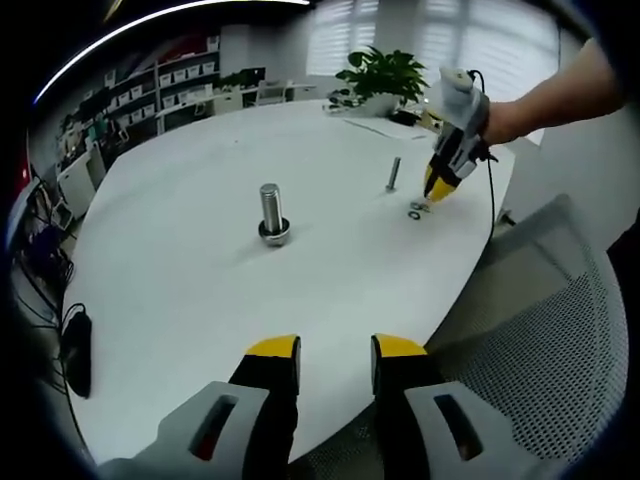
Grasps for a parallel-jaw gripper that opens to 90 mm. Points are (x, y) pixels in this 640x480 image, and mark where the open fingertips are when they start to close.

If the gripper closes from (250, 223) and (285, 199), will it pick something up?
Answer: Yes

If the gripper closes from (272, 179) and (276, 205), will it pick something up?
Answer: No

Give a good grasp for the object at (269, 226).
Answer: [[254, 213], [290, 213]]

